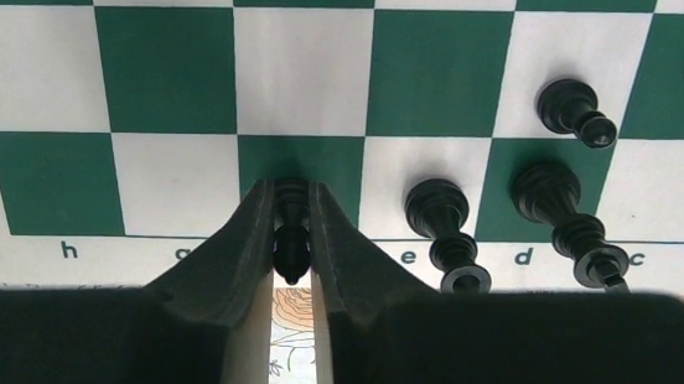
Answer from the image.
Forward distance along the approach axis, fingertips to the chessboard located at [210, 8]?
[A] 0.032m
[B] 0.229m
[C] 0.119m
[D] 0.062m
=> [A] 0.032m
Is the small black pawn located at [568, 102] left or right of the gripper, and by how much?
[A] 0.074m left
[B] 0.074m right
=> [B] 0.074m right
On which side, left or right, of the fingers is the chessboard?
[A] left
[B] right
=> [A] left
